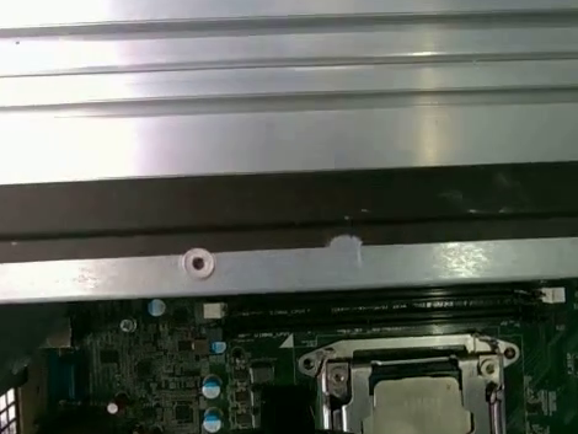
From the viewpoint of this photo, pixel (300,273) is 76 mm away.
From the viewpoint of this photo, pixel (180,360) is 220 mm away.
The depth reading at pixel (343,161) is 256 mm.
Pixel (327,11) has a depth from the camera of 252 mm.
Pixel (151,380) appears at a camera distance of 219 mm.
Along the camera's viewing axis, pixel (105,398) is 216 mm out.
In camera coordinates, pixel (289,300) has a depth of 224 mm.
